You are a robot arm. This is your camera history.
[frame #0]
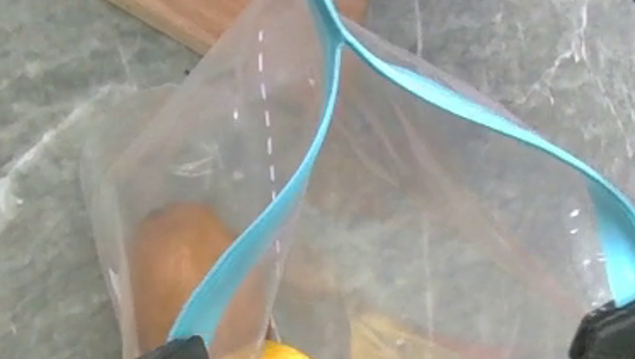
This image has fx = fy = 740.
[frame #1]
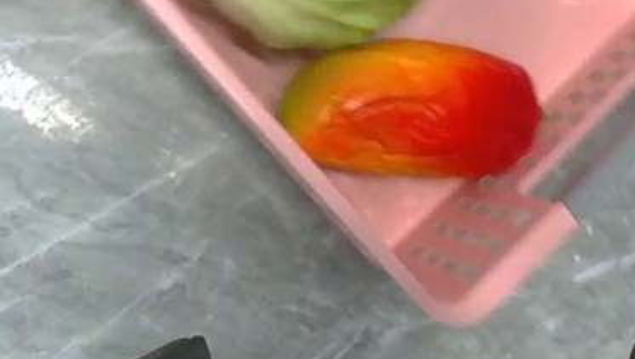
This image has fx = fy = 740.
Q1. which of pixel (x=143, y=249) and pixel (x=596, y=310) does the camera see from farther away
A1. pixel (x=596, y=310)

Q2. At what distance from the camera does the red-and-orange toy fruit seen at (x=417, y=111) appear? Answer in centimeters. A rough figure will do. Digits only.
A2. 28

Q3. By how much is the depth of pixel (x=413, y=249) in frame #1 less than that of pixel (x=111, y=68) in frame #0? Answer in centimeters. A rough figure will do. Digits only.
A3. 10

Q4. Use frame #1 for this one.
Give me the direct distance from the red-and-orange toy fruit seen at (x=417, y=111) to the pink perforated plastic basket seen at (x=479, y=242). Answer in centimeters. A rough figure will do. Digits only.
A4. 5

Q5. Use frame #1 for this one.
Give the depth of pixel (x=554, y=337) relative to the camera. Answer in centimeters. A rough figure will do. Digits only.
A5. 35

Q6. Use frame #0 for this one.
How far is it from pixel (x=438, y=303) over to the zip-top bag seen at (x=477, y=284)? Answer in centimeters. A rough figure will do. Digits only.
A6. 4

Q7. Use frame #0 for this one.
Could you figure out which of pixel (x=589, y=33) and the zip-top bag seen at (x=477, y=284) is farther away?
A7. pixel (x=589, y=33)

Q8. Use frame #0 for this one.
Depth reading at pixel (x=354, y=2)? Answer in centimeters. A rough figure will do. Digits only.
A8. 51

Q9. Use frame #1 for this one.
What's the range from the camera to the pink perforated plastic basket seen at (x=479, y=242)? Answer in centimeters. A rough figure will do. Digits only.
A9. 27

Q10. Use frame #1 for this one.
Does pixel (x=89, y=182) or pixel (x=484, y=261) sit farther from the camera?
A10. pixel (x=89, y=182)

